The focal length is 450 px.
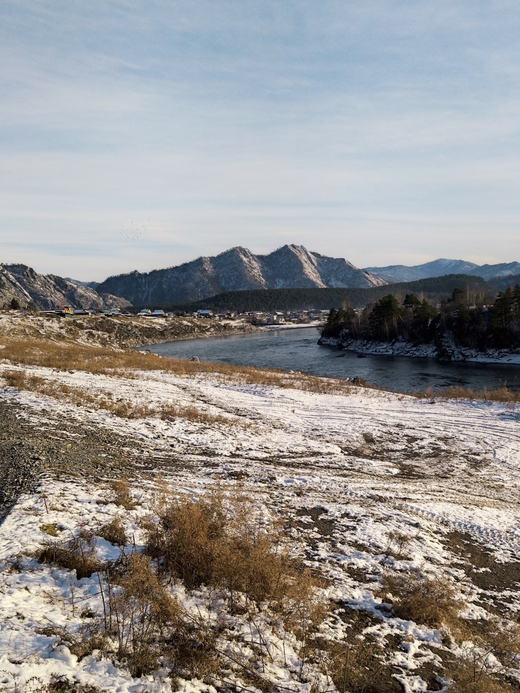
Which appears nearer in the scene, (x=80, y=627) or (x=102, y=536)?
(x=80, y=627)

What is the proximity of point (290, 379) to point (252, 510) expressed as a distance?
102 feet

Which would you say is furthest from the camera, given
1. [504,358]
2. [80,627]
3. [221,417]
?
[504,358]

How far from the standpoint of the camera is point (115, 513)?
9453 mm

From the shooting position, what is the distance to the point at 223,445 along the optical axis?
58.5 ft

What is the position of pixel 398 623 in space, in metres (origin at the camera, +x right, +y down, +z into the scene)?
(2.38, 4.80, 7.33)

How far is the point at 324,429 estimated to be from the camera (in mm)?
23119

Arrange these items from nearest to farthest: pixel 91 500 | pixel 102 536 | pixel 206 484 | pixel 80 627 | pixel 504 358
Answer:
pixel 80 627
pixel 102 536
pixel 91 500
pixel 206 484
pixel 504 358

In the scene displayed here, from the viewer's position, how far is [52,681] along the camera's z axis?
183 inches

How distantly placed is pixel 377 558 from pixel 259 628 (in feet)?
13.6

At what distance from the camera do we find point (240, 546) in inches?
333

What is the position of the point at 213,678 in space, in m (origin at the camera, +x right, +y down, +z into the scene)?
(-0.60, 4.30, 5.31)

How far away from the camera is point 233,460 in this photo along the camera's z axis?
16.1 metres

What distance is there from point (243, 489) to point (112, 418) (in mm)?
8970

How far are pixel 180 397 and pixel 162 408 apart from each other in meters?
4.65

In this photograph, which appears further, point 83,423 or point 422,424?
point 422,424

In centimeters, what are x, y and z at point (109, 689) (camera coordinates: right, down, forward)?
(-176, 404, 476)

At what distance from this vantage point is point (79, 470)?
40.0 feet

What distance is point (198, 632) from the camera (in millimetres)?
6069

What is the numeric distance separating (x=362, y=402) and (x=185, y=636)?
2737cm

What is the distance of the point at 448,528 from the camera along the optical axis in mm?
11652

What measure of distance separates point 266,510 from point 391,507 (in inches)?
153
